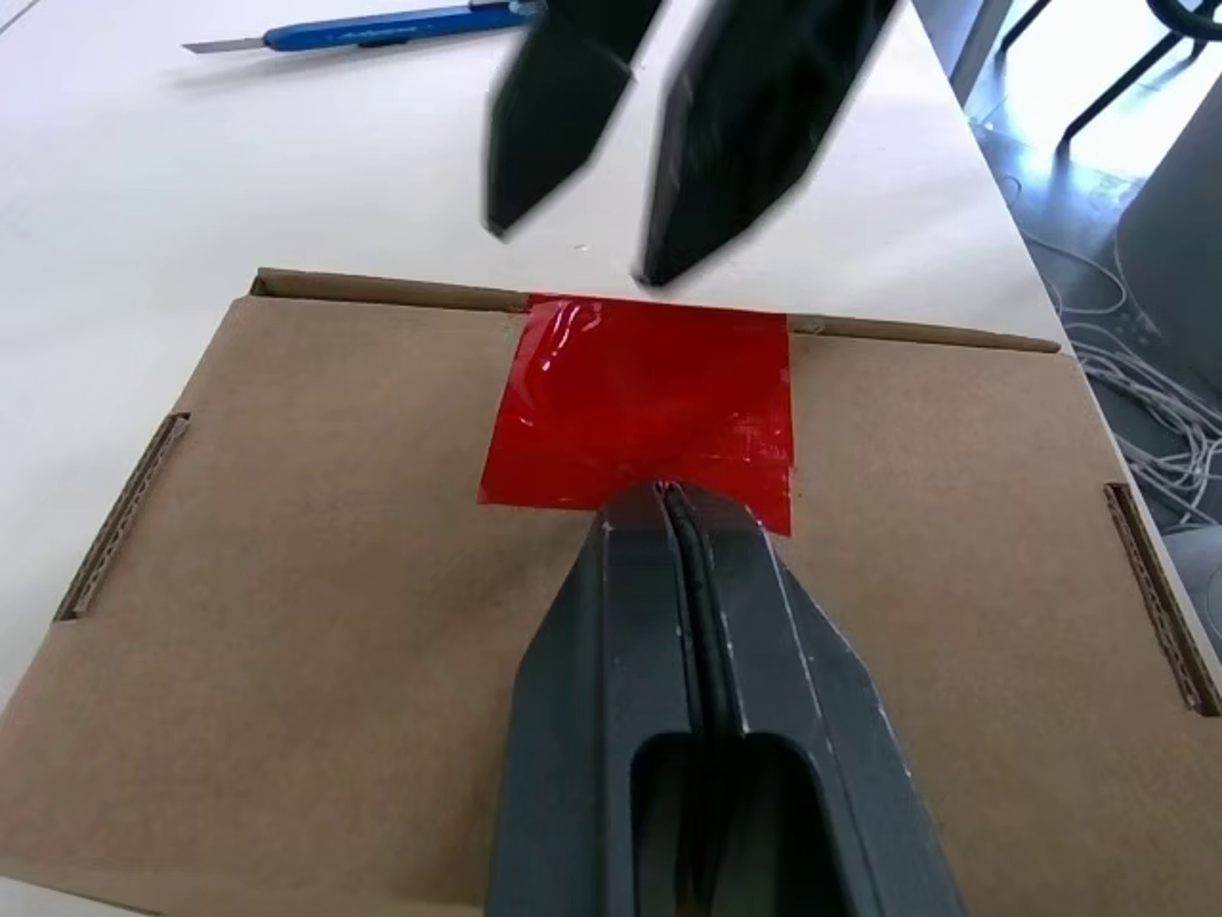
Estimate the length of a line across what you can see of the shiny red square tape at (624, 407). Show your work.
Actual span ≈ 4.5 cm
Opposite edges: (503, 395), (792, 426)
Apparent span = sqrt((792 - 503)^2 + (426 - 395)^2) = 291 px
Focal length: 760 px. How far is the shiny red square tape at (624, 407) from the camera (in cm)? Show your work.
Distance = focal length * actual span / apparent span = 760 * 4.5 / 291 = 11.8 cm
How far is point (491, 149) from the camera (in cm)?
14.6
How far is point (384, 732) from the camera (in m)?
0.085
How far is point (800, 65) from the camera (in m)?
0.106
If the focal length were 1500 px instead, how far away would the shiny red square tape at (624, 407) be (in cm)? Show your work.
Distance = focal length * actual span / apparent span = 1500 * 4.5 / 291 = 23.2 cm
